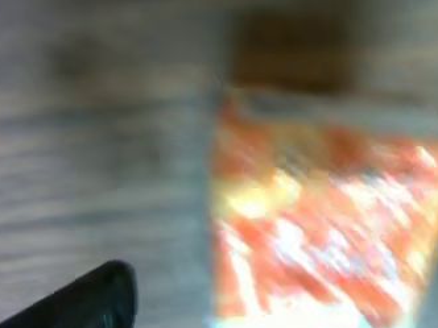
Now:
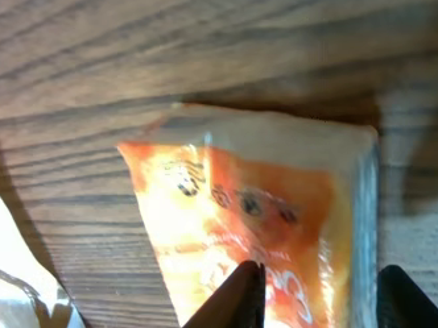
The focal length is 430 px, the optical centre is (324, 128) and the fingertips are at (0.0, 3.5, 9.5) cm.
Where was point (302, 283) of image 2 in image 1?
[396, 253]
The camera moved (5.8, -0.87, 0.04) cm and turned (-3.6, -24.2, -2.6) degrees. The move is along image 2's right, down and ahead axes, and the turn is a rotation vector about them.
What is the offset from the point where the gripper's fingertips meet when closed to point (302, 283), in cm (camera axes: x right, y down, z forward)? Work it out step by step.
Match in image 1: (396, 253)
Lens distortion: small
Corrected for the turn = (396, 253) rotated by (3.6, 24.2, 2.6) degrees = (600, 252)
Parallax in x = 600 - 302 = 298 px
Pixels from centre = 600 - 324 = 276 px
Depth = (focal length * move right - pixels from centre * move ahead) / parallax = (430 * 5.8 - 276 * 0.04) / 298 = (2494 - 11.04) / 298 = 2482.96 / 298 = 8.3 cm
Right of the camera = (x - centre x) * depth / focal length = (302 - 324) * 8.3 / 430 = -0.4 cm
Down from the camera = (y - centre y) * depth / focal length = (283 - 128) * 8.3 / 430 = 3.0 cm
Offset = (right, down, depth) - fingertips = (-0.4, 3.0, 8.3) - (0.0, 3.5, 9.5) = (-0.4, -0.5, -1.2) cm
Would closing now pinch that exact spot? yes
